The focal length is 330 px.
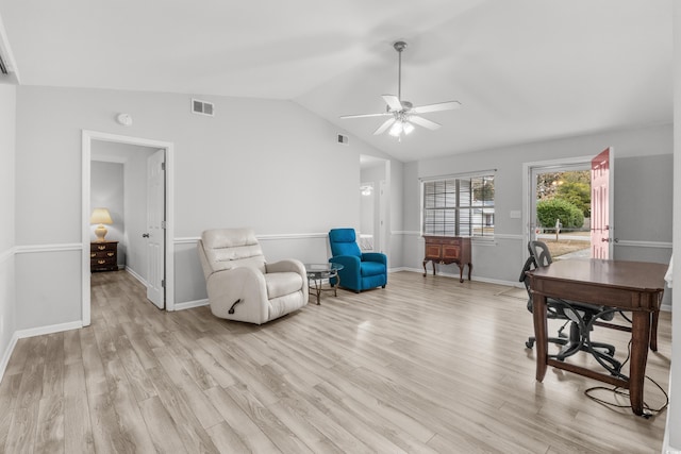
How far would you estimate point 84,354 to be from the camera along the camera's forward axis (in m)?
2.69

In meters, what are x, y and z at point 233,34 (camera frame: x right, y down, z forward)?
(-0.91, -1.63, 2.77)

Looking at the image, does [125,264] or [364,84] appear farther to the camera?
[125,264]

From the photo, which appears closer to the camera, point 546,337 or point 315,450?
point 315,450

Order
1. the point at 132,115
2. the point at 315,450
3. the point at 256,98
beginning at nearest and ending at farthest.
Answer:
the point at 315,450, the point at 132,115, the point at 256,98

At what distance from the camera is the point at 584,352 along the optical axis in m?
2.72

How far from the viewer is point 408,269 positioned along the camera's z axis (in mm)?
6934

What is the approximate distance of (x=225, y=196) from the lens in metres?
4.34

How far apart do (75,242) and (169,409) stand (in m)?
2.37

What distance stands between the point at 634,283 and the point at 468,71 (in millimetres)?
2691

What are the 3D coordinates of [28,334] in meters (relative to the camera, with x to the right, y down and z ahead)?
(-2.94, 1.01, 3.08)

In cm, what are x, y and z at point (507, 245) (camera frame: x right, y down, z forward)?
(279, 30, 547)

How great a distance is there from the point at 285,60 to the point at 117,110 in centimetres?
190

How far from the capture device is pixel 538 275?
216cm

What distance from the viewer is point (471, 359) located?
2.60 metres

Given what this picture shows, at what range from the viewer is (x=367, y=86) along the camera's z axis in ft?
13.9

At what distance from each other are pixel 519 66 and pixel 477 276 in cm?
362

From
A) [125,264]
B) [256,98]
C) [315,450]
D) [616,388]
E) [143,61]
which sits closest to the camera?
[315,450]

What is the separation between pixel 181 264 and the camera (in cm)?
403

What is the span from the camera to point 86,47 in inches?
102

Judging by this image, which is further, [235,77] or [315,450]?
[235,77]

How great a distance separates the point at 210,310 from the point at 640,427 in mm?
3883

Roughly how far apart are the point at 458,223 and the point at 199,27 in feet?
17.2
